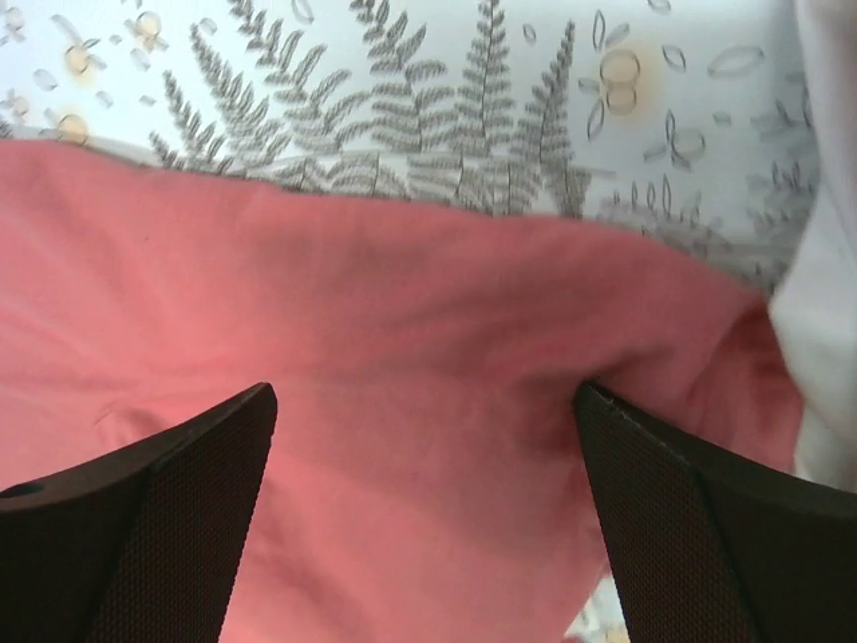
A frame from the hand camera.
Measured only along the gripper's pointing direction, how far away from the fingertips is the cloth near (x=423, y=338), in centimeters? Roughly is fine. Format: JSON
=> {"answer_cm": 2}
